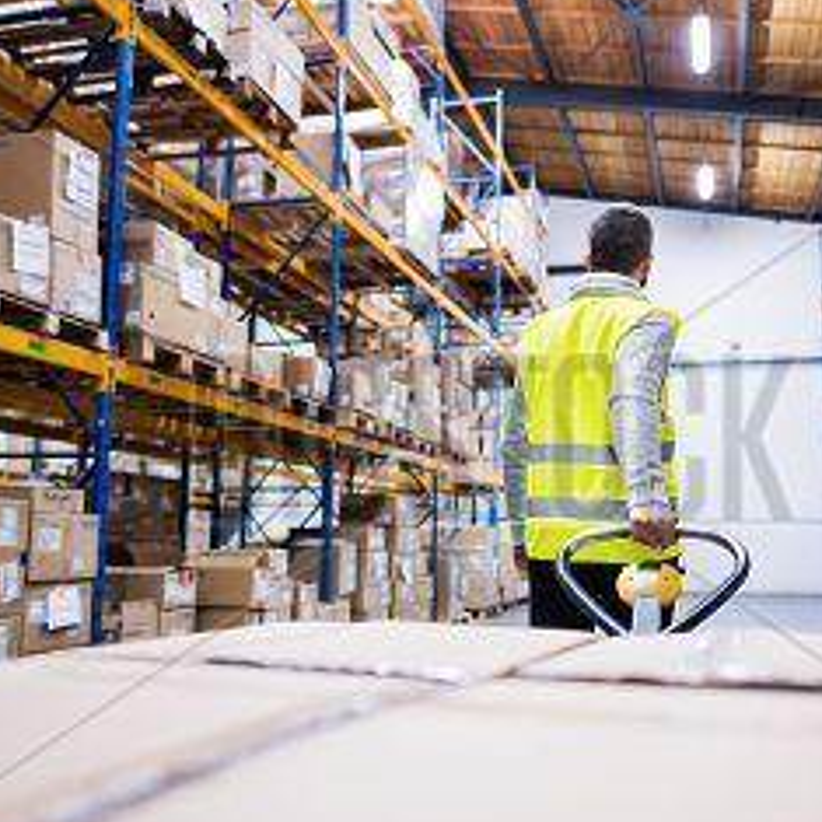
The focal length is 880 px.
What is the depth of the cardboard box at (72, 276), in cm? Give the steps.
Edge pixels: (53, 241), (96, 322)
Actual size ≈ 40.7 cm
Size in pixels = √((96 - 53)² + (322 - 241)²) = 92 px
Depth = focal length × actual size / size in pixels = 880 × 40.7 / 92 = 389.3 cm
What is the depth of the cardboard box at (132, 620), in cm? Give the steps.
Edge pixels: (105, 620), (159, 620)
Actual size ≈ 27.3 cm
Size in pixels = 159 - 105 = 54 px
Depth = focal length × actual size / size in pixels = 880 × 27.3 / 54 = 444.9 cm
